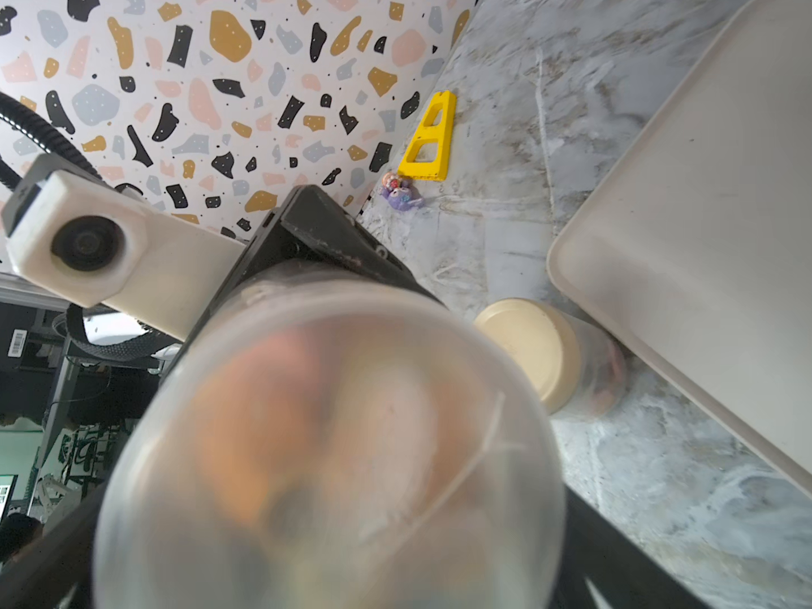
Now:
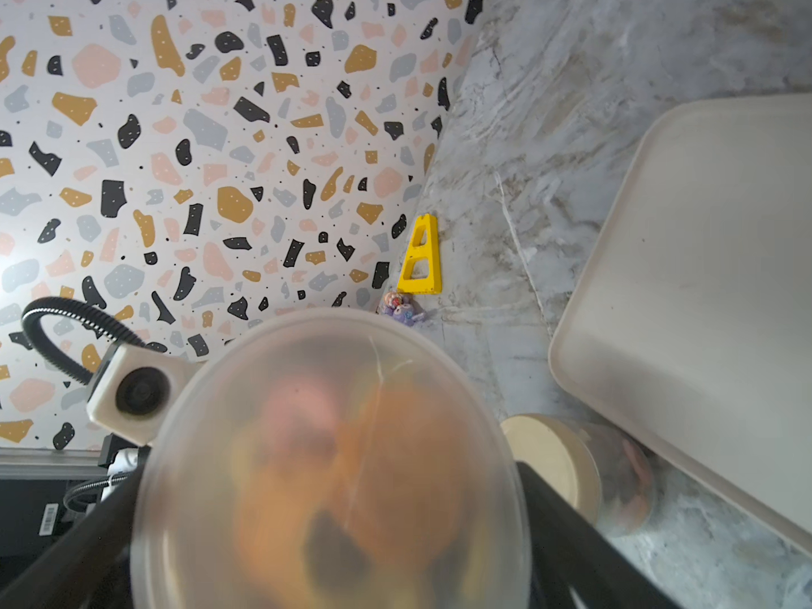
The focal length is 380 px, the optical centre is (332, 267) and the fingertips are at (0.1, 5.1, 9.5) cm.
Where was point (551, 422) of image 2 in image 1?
[545, 308]
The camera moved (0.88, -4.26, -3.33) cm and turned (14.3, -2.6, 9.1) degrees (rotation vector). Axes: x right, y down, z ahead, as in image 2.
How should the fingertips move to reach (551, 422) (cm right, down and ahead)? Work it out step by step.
In image 1: (545, 308)
Lens distortion: small, but non-square pixels can throw off triangulation
Estimated depth ≈ 29.3 cm
Right of the camera ≈ 16.9 cm
Down from the camera ≈ 11.2 cm
Offset = (right, down, depth) − fingertips = (16.9, 11.2, 29.3) − (0.1, 5.1, 9.5) = (16.8, 6.1, 19.8) cm
Would the fingertips close on that exact spot? no
